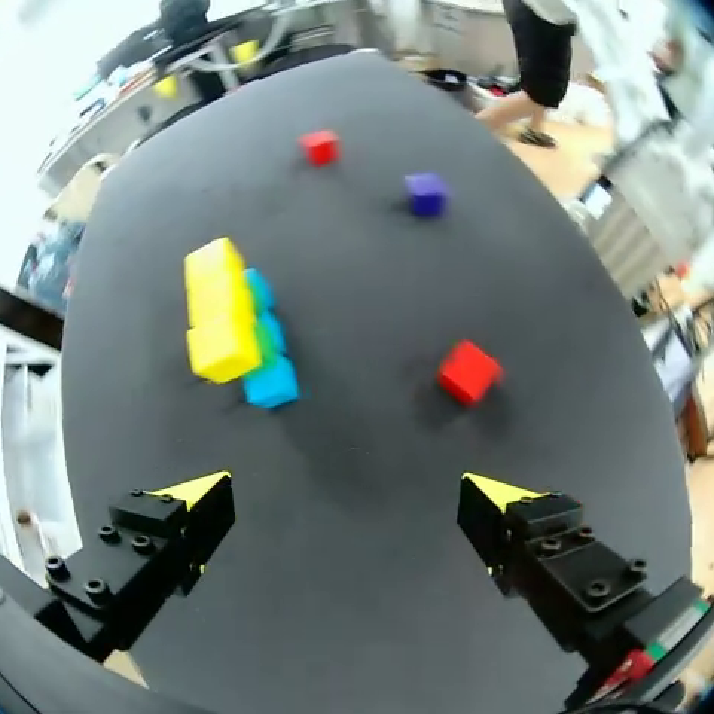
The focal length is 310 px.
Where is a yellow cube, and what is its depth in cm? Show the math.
Location: (222, 345)
Edges: (217, 319), (230, 379)
Apparent size = √((230 − 217)² + (379 − 319)²) = 61 px
Actual size ≈ 3.6 cm
Depth = focal length × actual size ÷ apparent size = 310 × 3.6 ÷ 61 = 18.3 cm
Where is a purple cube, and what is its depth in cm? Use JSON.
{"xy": [427, 192], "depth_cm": 24.4}
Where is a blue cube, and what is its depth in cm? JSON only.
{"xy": [259, 283], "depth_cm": 25.8}
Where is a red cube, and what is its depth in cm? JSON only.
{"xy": [467, 372], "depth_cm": 19.9}
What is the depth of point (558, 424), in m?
0.20
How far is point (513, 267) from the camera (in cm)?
24.3
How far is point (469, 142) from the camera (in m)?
0.29
